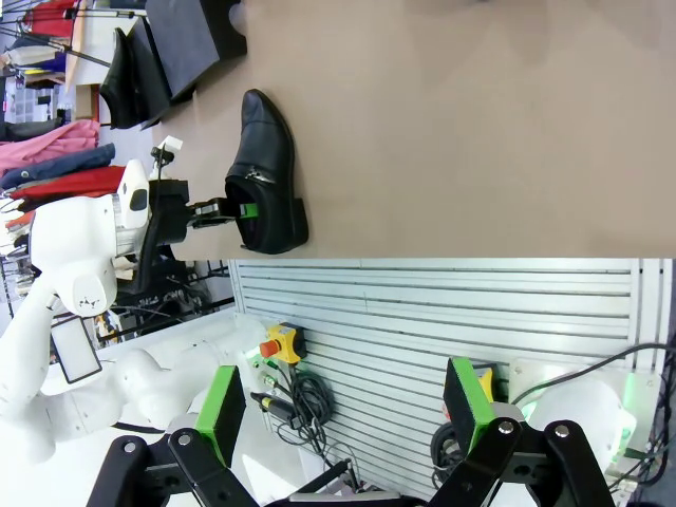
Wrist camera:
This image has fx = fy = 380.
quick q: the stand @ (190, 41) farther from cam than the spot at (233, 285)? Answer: no
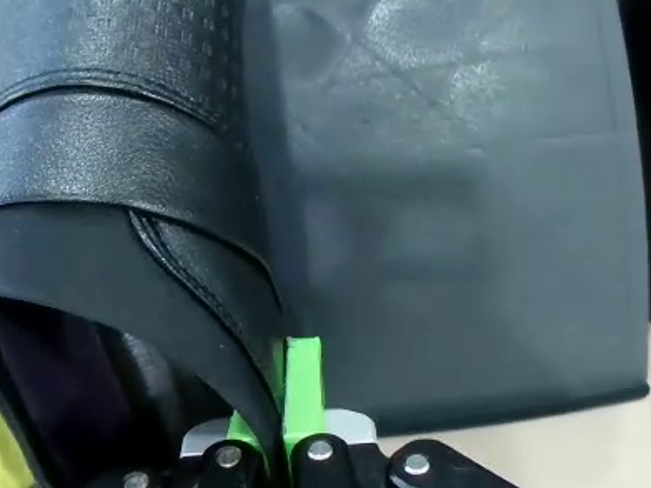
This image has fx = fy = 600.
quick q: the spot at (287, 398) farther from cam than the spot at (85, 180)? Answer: yes
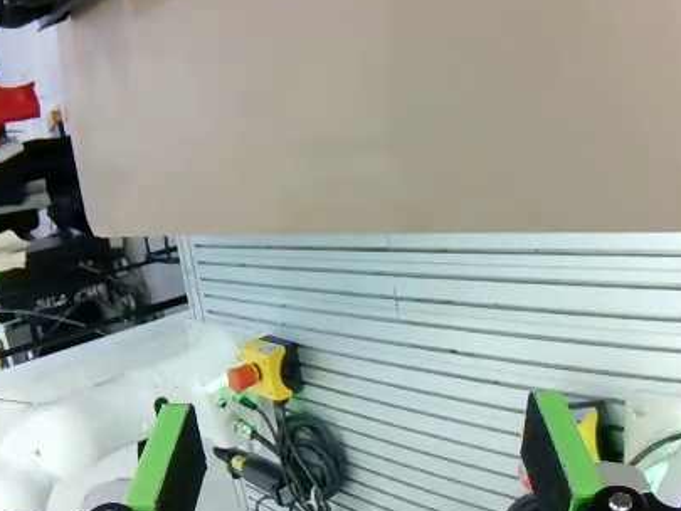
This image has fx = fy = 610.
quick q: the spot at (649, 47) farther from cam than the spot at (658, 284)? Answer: no
